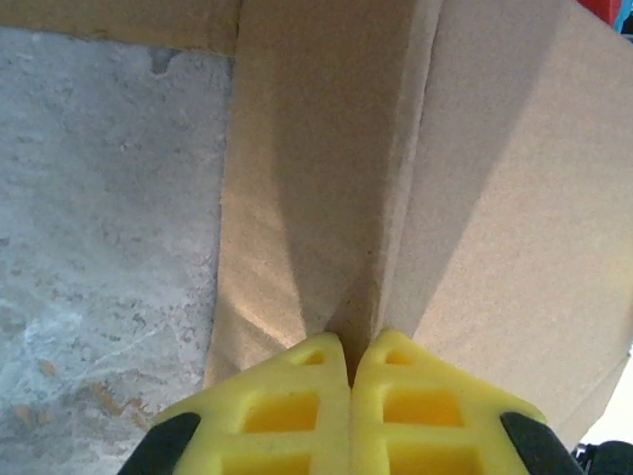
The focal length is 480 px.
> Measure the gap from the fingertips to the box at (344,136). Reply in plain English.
Measured at the fingertips, my distance to the box at (344,136) is 2 in.
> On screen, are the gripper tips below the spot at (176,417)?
No.
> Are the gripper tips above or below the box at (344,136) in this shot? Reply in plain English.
In the shot, the gripper tips are below the box at (344,136).
